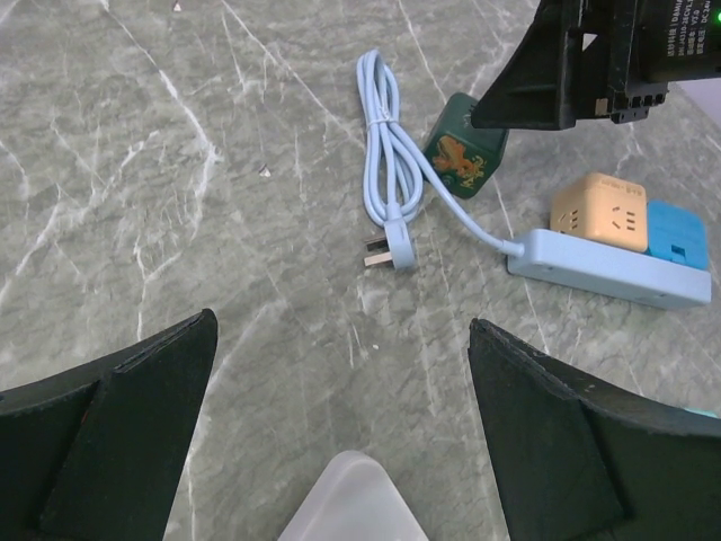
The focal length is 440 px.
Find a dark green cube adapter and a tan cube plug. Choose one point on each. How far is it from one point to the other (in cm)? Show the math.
Dark green cube adapter: at (464, 154), depth ≈ 34.8 cm
Tan cube plug: at (602, 207), depth ≈ 34.2 cm
Offset in the image plane ≈ 11.5 cm
Depth offset = 34.8 - 34.2 = 0.6 cm
Distance = √(offset in the image plane² + depth offset²) = √(11.5² + 0.6²) = 11.5 cm
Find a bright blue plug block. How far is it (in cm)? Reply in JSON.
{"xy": [677, 231], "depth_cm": 37.8}
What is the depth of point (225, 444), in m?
0.252
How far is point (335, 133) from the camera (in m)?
0.383
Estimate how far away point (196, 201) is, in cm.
31.7
